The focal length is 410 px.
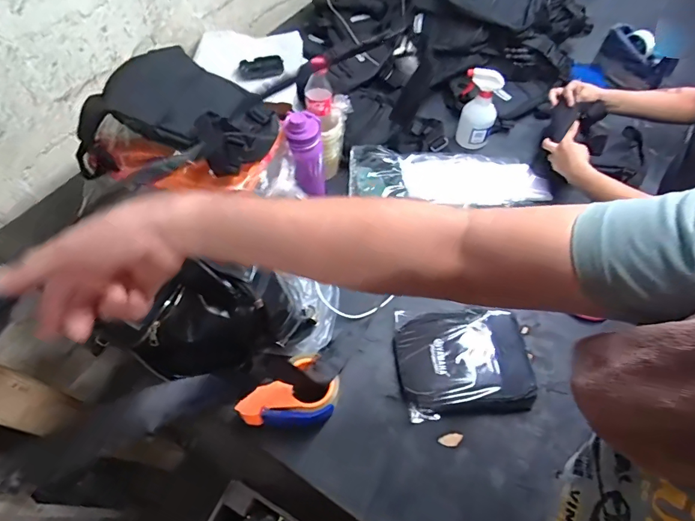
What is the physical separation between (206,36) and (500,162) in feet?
2.645

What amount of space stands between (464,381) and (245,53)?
3.157ft

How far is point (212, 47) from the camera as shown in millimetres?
1080

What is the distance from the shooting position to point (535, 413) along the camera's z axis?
679mm

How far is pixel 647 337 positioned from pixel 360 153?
0.786 m

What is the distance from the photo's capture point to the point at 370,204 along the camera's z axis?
14.55 inches

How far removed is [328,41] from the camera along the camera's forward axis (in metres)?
1.162

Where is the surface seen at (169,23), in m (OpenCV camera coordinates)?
(-0.445, -0.592, 1.029)

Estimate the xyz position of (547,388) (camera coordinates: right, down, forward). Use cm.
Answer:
(34.2, 21.9, 70.7)

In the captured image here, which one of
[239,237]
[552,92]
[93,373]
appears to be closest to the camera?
[239,237]

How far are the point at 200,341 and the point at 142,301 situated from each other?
0.248 m

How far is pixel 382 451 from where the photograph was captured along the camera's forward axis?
63.9cm

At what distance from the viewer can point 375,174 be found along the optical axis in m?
0.957

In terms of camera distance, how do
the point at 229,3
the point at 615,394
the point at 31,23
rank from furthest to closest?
the point at 229,3 → the point at 31,23 → the point at 615,394

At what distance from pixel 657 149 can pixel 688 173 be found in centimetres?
30.5

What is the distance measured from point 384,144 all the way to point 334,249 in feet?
2.243

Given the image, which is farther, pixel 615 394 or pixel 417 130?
pixel 417 130

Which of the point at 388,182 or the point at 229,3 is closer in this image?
the point at 388,182

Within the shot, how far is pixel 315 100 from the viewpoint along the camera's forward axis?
835 mm

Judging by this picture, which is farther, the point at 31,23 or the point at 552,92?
the point at 552,92

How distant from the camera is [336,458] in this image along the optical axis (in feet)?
2.092

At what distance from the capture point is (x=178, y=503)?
4.080 feet

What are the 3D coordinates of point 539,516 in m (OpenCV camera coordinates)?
(0.283, 0.378, 0.610)
